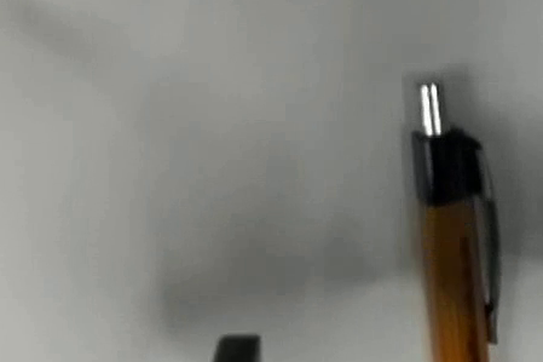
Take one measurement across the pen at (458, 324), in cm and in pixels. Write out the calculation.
Physical size: about 1.5 cm
Endpoints: (428, 327), (496, 321)
Size in the image = sqrt((496 - 428)^2 + (327 - 321)^2) = 68 px
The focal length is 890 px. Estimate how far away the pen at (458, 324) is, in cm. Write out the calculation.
Distance = focal length * physical size / size in the image = 890 * 1.5 / 68 = 19.6 cm
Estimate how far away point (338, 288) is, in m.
0.198
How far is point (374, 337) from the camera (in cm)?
20.2
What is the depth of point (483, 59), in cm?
17.9
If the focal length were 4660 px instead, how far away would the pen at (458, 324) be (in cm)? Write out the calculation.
Distance = focal length * physical size / size in the image = 4660 * 1.5 / 68 = 102.8 cm
